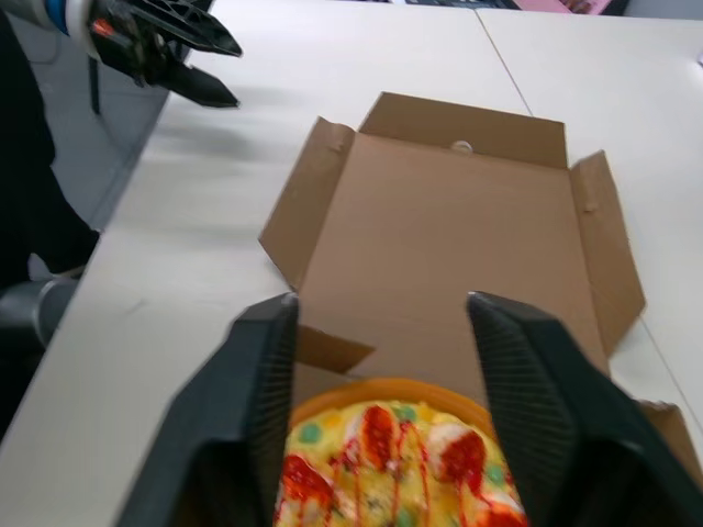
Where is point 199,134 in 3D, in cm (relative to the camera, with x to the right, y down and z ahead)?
(-13.6, -11.7, 38.3)

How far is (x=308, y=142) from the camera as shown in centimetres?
37.6

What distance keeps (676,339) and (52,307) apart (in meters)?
0.494

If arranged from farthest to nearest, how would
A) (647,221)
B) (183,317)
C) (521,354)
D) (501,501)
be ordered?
(647,221), (183,317), (501,501), (521,354)

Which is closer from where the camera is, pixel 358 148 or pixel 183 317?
pixel 183 317

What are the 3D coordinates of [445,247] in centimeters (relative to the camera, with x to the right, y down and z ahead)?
(7.2, -1.4, 32.8)

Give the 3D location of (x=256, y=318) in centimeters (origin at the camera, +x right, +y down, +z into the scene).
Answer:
(-1.7, 1.0, 7.8)

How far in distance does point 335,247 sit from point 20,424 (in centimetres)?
21.3

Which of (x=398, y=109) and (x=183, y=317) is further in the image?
(x=398, y=109)

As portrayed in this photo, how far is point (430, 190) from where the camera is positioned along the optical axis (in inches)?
14.34

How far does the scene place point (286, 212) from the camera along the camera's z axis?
0.323m

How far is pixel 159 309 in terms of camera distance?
0.279 m

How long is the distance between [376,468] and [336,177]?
0.773 ft

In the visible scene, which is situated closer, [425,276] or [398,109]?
[425,276]

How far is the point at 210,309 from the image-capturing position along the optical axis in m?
0.281

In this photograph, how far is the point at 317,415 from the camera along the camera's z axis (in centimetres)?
22.4

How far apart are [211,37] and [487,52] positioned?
1.196ft

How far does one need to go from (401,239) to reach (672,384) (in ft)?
0.665

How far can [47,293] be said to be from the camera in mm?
382

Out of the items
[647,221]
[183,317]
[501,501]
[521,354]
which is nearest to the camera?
[521,354]

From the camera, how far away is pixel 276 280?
29.7cm

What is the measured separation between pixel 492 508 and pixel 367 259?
0.175 metres

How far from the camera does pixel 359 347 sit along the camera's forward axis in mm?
256
